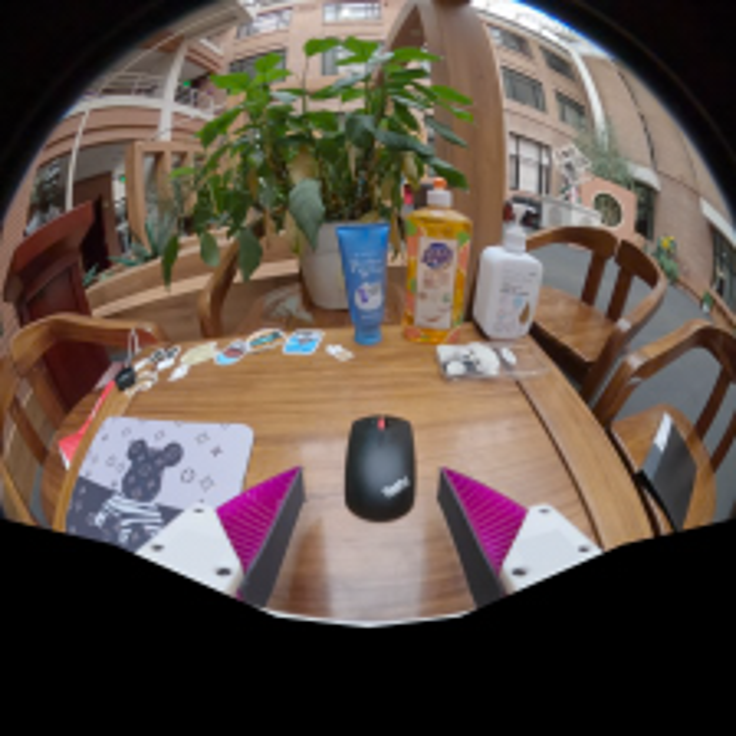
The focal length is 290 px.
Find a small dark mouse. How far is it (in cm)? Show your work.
Pixel: (379, 464)
Edges: (346, 469), (412, 469)
Size in pixels = 412 - 346 = 66 px
True size ≈ 5.1 cm
Distance from the camera = focal length · true size / size in pixels = 290 · 5.1 / 66 = 22.4 cm
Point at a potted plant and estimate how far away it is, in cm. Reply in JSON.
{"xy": [284, 162], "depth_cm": 55.8}
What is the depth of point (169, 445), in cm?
24.7
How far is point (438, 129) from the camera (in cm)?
49.2
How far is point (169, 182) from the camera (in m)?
3.604
